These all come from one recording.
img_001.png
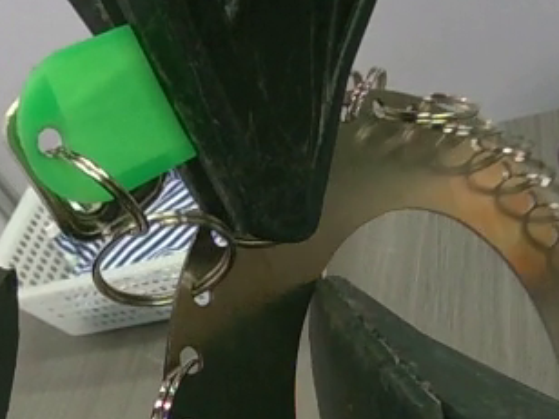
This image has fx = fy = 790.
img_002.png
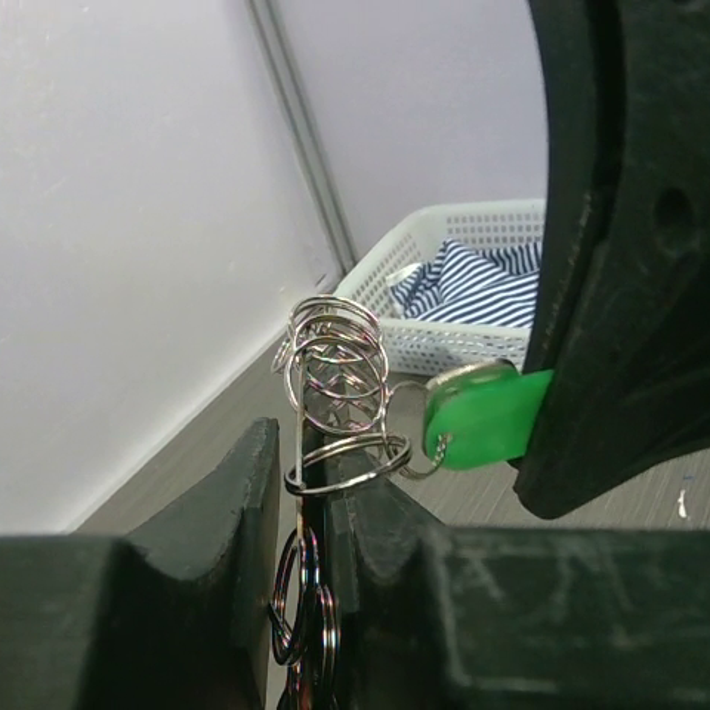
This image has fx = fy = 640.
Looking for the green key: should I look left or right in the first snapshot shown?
left
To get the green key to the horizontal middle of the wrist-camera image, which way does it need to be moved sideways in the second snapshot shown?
left
